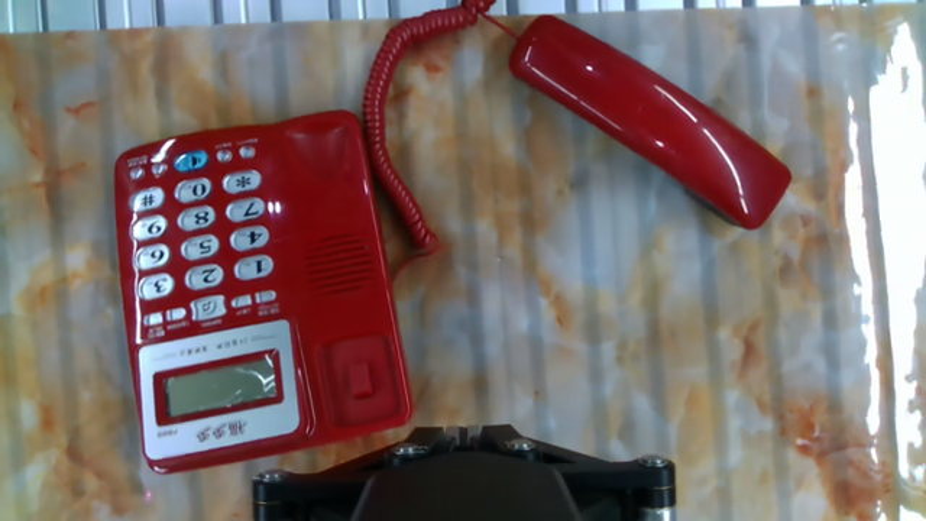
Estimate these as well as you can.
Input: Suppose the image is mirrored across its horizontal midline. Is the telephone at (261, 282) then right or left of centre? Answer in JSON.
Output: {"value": "left"}
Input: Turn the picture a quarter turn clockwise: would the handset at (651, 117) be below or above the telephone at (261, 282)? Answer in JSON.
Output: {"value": "below"}
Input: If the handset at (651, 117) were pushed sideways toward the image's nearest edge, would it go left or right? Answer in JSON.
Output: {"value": "right"}
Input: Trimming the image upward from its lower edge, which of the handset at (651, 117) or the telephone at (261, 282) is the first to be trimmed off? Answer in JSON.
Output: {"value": "the telephone"}
